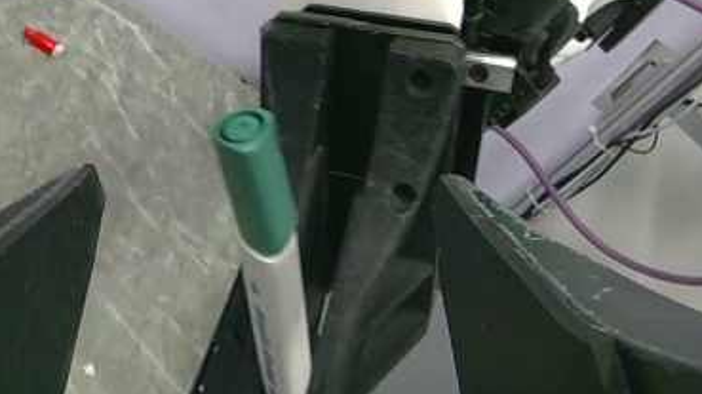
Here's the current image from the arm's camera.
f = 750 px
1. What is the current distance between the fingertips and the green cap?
0.6 in
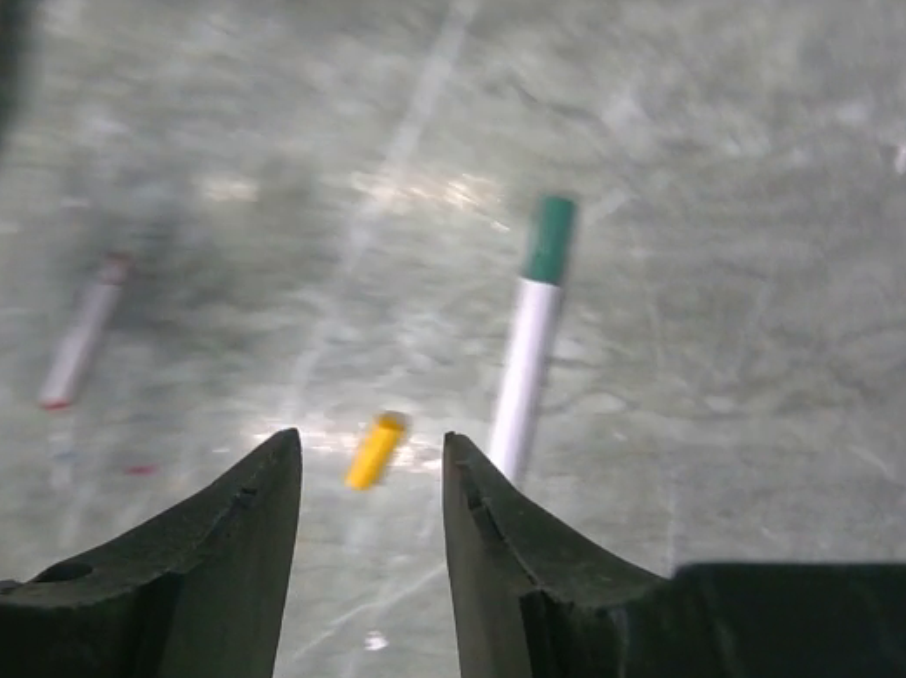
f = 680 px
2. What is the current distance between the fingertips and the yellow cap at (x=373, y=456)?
5.1 in
